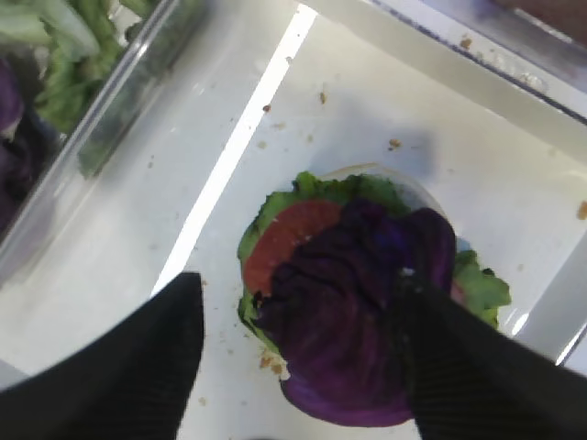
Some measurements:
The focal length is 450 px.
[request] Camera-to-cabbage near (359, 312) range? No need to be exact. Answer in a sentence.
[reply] The camera sees the cabbage near (359, 312) at a depth of 16 centimetres.
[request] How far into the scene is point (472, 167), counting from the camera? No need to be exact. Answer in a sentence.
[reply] In this image, the depth of point (472, 167) is roughly 21 centimetres.
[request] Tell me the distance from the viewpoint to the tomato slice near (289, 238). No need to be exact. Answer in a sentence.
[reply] The depth at the tomato slice near (289, 238) is 19 centimetres.
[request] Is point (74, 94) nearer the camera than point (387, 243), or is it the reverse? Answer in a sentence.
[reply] Point (74, 94) and point (387, 243) differ in depth, and the closer of them is point (387, 243).
